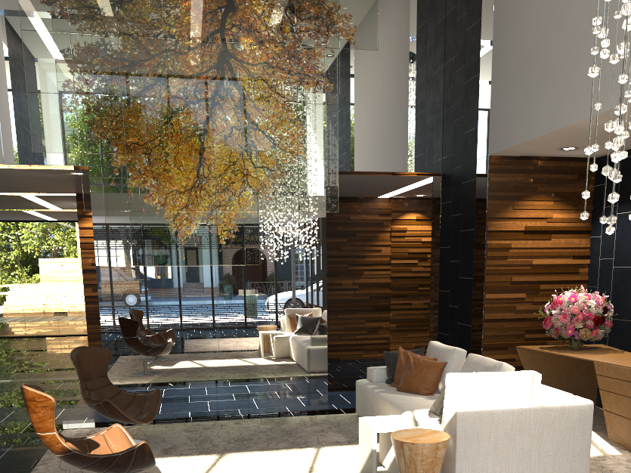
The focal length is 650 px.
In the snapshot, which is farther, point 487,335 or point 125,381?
point 125,381

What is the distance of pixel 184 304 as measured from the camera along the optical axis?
320 inches

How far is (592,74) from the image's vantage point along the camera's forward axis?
9.71 feet

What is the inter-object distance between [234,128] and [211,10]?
1.14 metres

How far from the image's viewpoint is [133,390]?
794 cm

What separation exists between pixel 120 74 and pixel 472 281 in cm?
439

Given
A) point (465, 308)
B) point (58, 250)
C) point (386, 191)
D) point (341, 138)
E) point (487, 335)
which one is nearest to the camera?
point (487, 335)

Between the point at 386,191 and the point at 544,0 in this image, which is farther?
the point at 386,191

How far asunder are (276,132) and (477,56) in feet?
7.91

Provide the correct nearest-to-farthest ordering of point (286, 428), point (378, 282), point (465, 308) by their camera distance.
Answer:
1. point (286, 428)
2. point (465, 308)
3. point (378, 282)

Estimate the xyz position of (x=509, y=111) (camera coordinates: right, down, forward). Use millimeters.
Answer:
(1969, -1224, 7067)

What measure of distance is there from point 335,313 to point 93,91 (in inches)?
225

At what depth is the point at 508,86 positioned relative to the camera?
712 centimetres

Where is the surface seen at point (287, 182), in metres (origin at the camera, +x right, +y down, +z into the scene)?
(-0.30, -0.56, 7.50)

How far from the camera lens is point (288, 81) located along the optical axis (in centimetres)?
756

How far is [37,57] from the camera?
7.09m

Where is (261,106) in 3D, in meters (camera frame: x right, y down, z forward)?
(-0.58, -1.33, 7.49)

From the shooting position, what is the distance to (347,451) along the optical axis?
5.52 meters

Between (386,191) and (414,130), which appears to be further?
(386,191)

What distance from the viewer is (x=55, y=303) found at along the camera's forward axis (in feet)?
53.9

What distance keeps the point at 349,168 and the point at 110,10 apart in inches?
122

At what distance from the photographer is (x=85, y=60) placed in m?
7.18

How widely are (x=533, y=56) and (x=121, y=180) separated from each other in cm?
424
